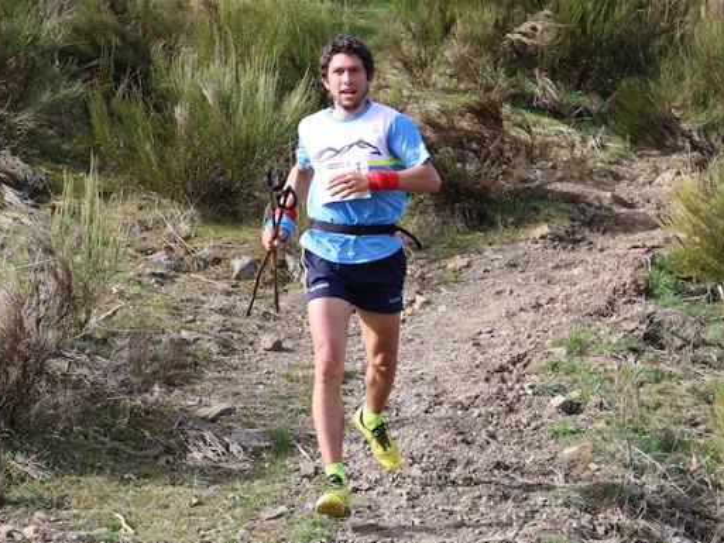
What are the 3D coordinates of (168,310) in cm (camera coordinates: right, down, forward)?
(-92, 19, 1326)

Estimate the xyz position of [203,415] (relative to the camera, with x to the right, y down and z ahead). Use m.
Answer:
(-0.63, 0.57, 11.01)

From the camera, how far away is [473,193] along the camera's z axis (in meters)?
16.0

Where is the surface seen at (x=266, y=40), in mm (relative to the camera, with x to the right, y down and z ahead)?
(-636, -1534, 18403)

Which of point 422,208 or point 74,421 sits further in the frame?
point 422,208

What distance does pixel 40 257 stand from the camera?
38.5 feet

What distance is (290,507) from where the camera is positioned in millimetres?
9604

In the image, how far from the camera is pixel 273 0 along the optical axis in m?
19.0

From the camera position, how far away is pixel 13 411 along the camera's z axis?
1010 centimetres

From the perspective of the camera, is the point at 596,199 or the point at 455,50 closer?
the point at 596,199

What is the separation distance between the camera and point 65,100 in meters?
17.3

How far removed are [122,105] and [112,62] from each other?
1.82m

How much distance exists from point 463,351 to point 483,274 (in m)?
2.10

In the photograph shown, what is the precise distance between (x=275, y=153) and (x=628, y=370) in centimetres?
515

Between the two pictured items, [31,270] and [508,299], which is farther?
[508,299]

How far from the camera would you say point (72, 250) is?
11.5 meters

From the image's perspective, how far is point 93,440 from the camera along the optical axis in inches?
410

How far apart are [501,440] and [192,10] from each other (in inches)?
370

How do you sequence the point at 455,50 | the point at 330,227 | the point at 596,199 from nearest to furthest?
the point at 330,227, the point at 596,199, the point at 455,50

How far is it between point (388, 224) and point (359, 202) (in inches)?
6.0

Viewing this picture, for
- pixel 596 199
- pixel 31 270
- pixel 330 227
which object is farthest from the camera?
pixel 596 199

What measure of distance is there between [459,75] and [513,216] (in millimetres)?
4313

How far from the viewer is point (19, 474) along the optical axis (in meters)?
9.78
